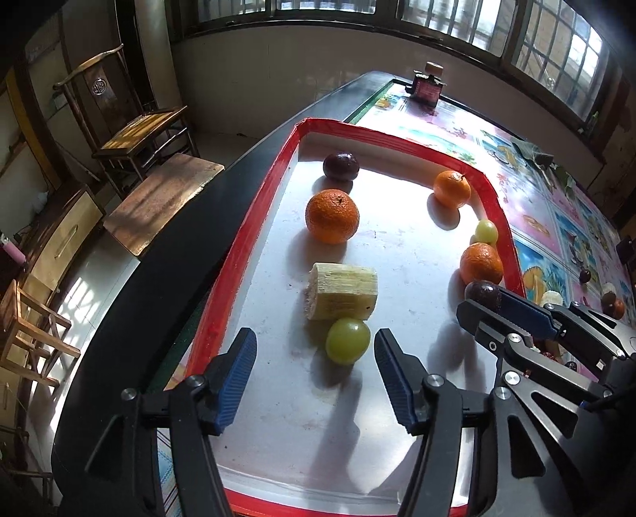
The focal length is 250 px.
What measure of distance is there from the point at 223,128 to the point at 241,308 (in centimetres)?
179.4

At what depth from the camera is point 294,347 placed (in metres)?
0.14

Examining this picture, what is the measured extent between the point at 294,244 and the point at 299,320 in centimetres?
5.5

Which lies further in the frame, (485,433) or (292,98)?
(292,98)

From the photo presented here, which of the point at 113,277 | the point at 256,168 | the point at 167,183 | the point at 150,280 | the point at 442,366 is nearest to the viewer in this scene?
the point at 442,366

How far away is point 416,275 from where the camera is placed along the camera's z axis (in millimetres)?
166

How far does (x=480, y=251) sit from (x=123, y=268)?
137.7 cm

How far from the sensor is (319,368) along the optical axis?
5.21 inches

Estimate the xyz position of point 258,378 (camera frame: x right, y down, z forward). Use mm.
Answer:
(-33, 62, 127)

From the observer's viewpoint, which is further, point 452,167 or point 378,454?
point 452,167

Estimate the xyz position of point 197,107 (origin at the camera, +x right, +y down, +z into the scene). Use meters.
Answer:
(-0.846, -1.163, 1.331)

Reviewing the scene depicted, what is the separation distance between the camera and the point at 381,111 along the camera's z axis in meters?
0.32

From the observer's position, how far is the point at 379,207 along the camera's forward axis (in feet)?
0.64

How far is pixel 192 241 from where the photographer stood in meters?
0.17

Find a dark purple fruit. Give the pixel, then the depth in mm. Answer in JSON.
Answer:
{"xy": [341, 166], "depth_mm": 187}

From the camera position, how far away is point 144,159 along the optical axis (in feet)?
2.89

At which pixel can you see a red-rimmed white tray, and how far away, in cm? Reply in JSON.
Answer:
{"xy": [254, 222], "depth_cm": 15.1}

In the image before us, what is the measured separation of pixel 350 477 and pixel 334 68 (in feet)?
4.58

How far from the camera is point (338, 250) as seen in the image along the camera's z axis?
17.0 centimetres
